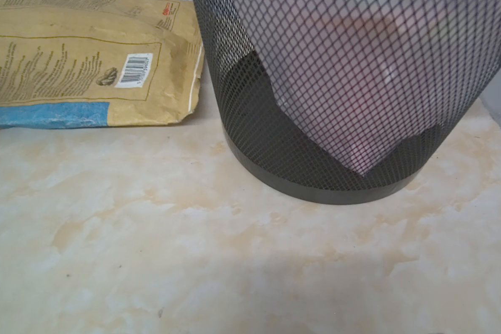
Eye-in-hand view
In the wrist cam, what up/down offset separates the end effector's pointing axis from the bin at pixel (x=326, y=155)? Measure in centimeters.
2.0 cm up.
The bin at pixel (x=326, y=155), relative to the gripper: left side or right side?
Right.
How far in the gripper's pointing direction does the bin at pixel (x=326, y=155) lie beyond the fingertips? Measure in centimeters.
9.4 cm.
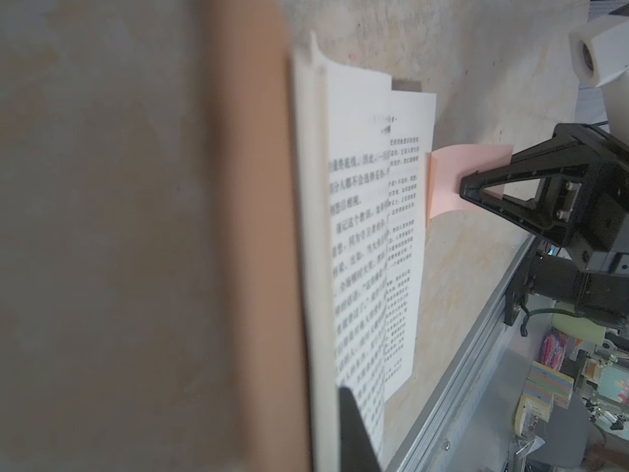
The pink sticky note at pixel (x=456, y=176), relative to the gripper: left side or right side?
Right.
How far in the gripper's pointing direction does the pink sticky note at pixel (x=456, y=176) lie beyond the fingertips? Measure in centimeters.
15.4 cm.
